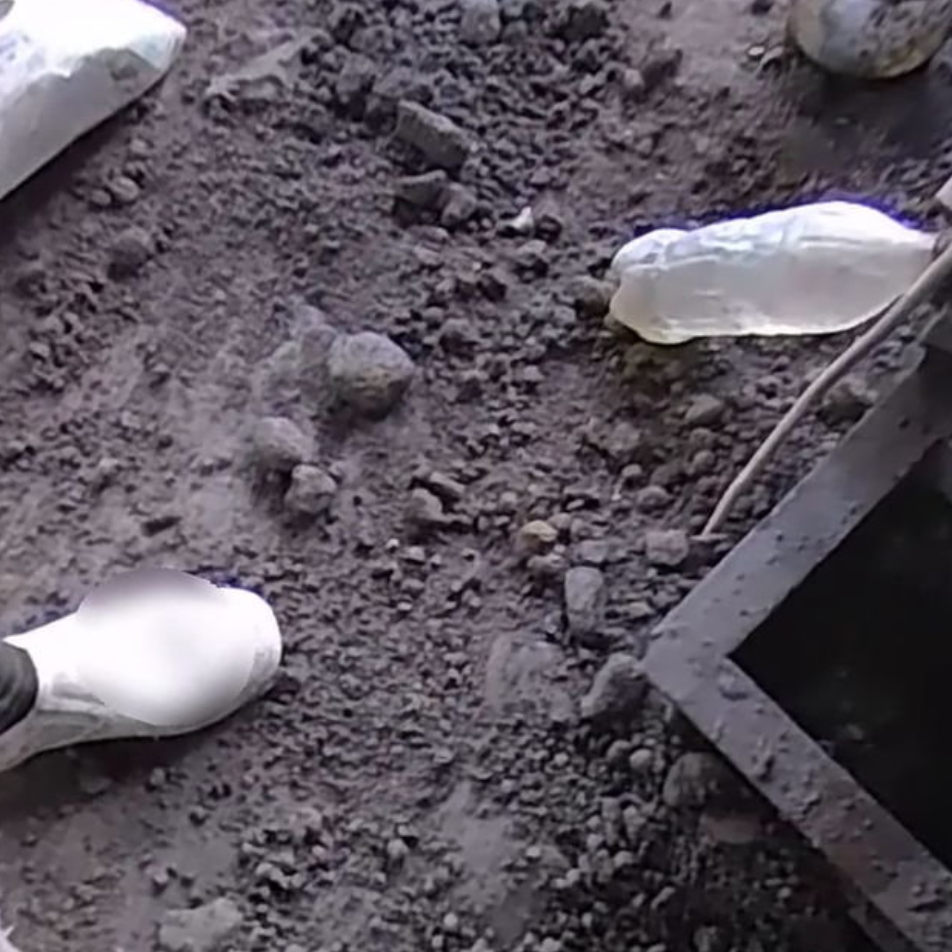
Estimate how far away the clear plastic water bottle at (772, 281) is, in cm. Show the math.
Opposite edges: (609, 277), (935, 252)
Real size ≈ 21.9 cm
Apparent size = √((935 - 609)² + (277 - 252)²) = 327 px
Focal length ≈ 1090 px
Depth = focal length · real size / apparent size = 1090 · 21.9 / 327 = 73.0 cm
